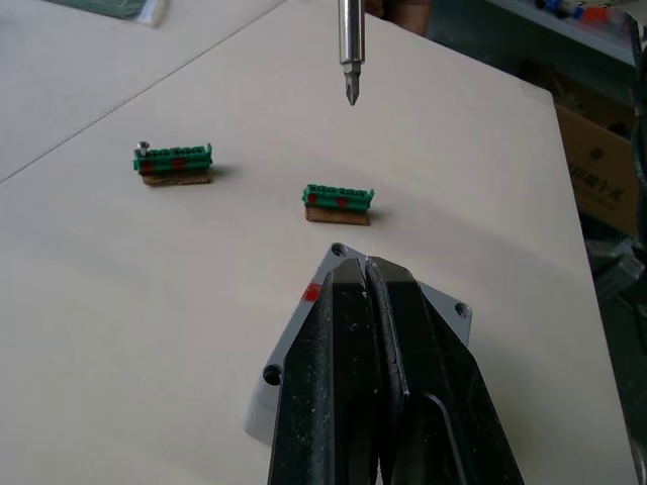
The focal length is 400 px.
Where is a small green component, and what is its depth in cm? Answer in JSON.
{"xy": [317, 196], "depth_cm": 26.7}
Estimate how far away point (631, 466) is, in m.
0.217
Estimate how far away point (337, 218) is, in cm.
27.3
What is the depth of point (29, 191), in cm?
22.7
